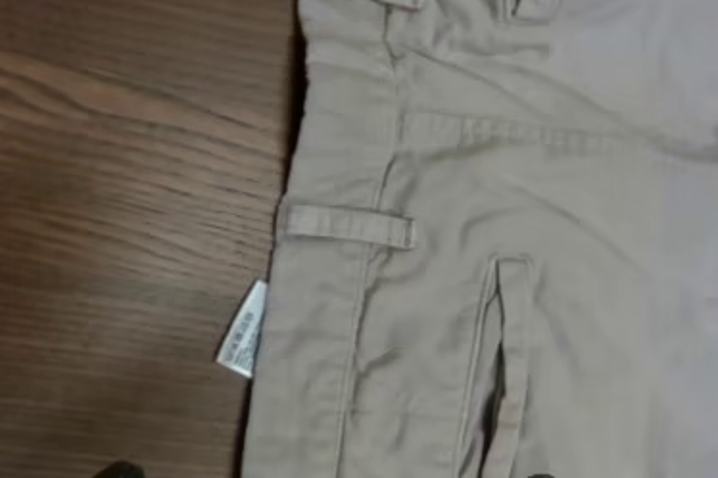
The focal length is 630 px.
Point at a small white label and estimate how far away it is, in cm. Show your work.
Position in the image: (242, 325)
Opposite edges: (233, 371), (248, 289)
Size in pixels = sqrt((248 - 233)**2 + (371 - 289)**2) = 83 px
Physical size ~ 3.3 cm
Distance from the camera = focal length * physical size / size in pixels = 630 * 3.3 / 83 = 25.0 cm
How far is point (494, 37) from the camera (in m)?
0.287
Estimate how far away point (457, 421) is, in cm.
28.6
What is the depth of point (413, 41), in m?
0.273
